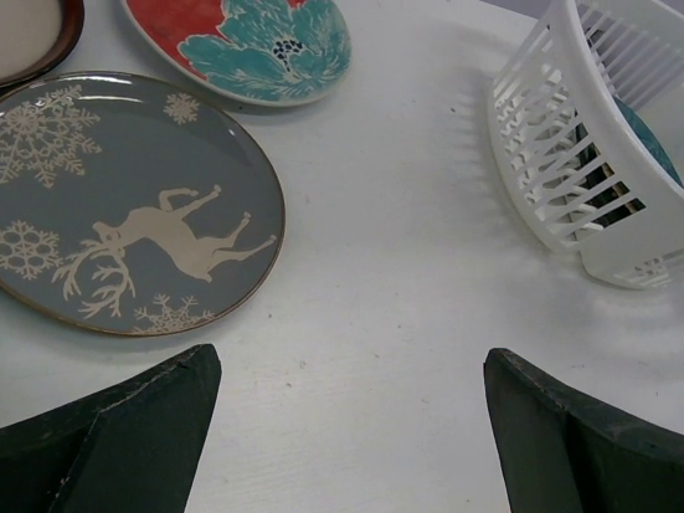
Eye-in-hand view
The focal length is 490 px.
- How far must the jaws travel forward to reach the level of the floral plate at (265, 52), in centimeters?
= 39.7
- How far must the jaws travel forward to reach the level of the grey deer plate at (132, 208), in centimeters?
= 19.5
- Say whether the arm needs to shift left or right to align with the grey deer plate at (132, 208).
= left
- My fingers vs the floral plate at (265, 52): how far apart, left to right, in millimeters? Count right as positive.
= -95
